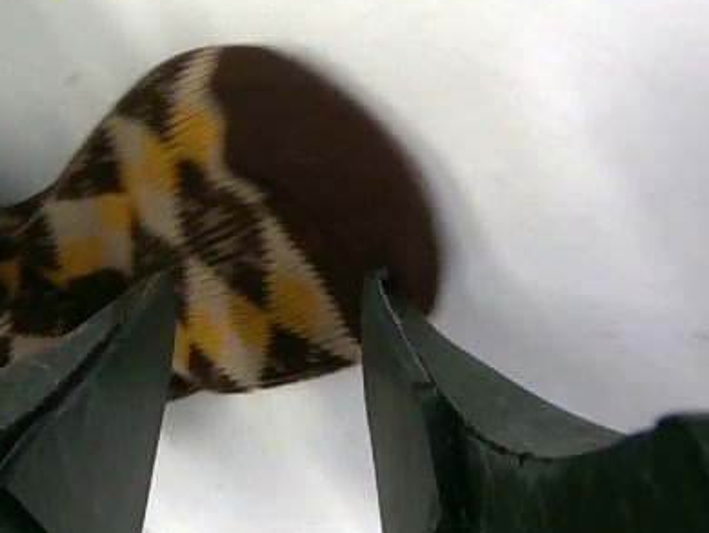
further back: the spot at pixel (639, 13) or the spot at pixel (628, 261) = spot at pixel (628, 261)
estimated 3D distance, the spot at pixel (0, 351) to the spot at pixel (215, 408) (centimeters) = 6.7
the spot at pixel (168, 524) range from camera (centimeters) = 26.5
point-to-point distance the spot at pixel (168, 524)–the spot at pixel (391, 395) (centimeters) = 19.1
the spot at pixel (215, 408) distance from lens (centimeters) = 22.4
